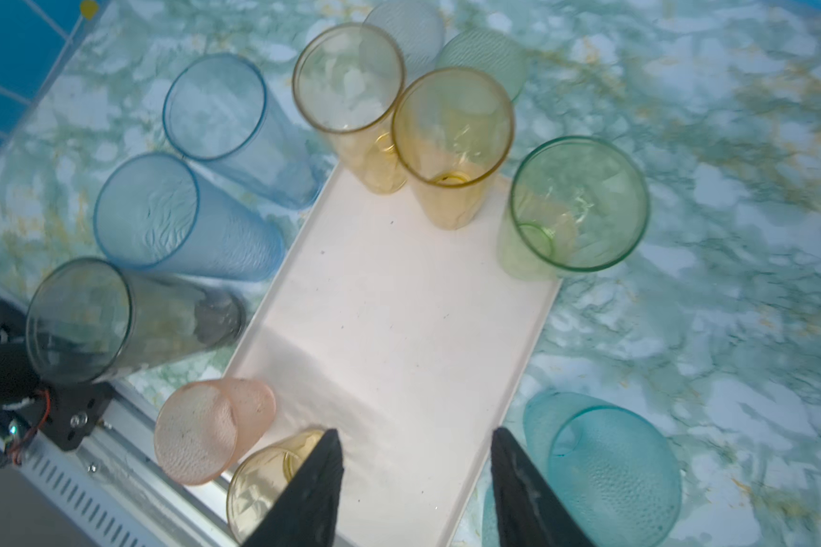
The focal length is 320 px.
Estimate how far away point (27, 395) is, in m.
0.338
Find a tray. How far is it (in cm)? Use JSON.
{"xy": [394, 330], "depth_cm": 33.5}
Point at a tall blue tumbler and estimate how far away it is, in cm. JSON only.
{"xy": [252, 156], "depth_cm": 24.9}
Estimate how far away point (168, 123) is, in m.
0.247
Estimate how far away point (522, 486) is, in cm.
7.2
